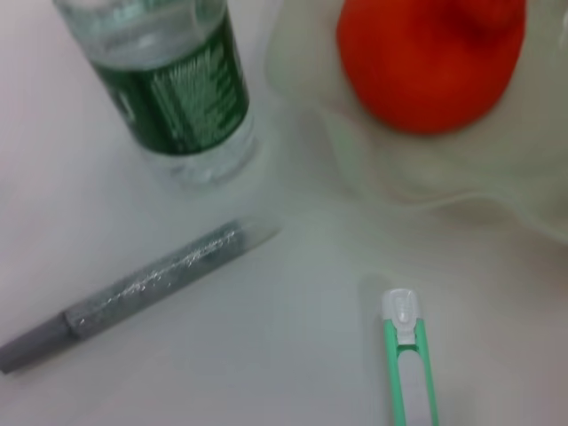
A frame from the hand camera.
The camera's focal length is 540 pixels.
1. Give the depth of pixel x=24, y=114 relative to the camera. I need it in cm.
~29.9 centimetres.
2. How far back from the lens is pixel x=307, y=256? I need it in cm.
~24.0 centimetres.
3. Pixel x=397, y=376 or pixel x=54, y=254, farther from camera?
Pixel x=54, y=254.
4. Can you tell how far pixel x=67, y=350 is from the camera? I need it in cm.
~23.0 centimetres.
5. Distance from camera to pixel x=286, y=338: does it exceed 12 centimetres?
Yes.
